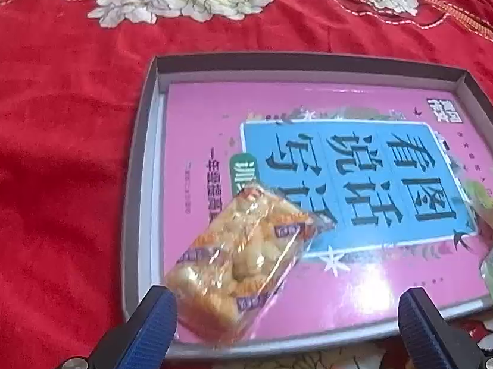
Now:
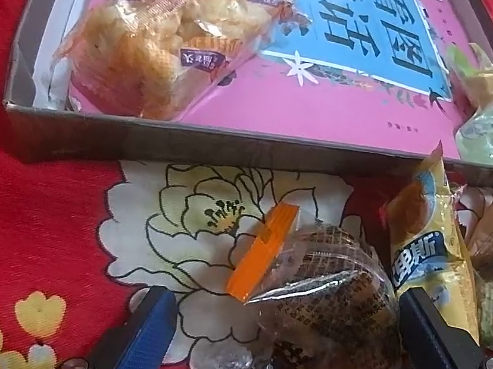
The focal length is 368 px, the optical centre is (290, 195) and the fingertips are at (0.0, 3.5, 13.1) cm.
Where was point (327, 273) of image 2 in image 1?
out of view
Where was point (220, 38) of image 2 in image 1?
[261, 279]
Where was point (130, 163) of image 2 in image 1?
[218, 366]
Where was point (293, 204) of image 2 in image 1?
out of view
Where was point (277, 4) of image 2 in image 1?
[300, 229]
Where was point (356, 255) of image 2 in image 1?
out of view
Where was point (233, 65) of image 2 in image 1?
[278, 284]
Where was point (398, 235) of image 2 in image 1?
out of view
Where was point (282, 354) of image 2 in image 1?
out of view
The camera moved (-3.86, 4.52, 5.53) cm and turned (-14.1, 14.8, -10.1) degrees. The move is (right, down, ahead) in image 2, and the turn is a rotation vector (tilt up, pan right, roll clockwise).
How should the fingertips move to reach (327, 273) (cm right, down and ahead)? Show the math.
Same point in image 1: out of view, so can't triangulate
Depth ~ 10.4 cm
Right of the camera = (x - centre x) * depth / focal length = (327 - 290) * 10.4 / 368 = 1.0 cm
Down from the camera = (y - centre y) * depth / focal length = (273 - 195) * 10.4 / 368 = 2.2 cm
Offset = (right, down, depth) - fingertips = (1.0, 2.2, 10.4) - (0.0, 3.5, 13.1) = (1.0, -1.3, -2.7) cm
Between the fingers? no
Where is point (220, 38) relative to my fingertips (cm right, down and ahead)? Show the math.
Same point in image 1: (261, 279)
Lens distortion: too large to triangulate
Depth ~ 11.7 cm
Right of the camera ~ -2.4 cm
Down from the camera ~ -5.4 cm
Offset = (right, down, depth) - fingertips = (-2.4, -5.4, 11.7) - (0.0, 3.5, 13.1) = (-2.4, -8.9, -1.4) cm
Between the fingers? no
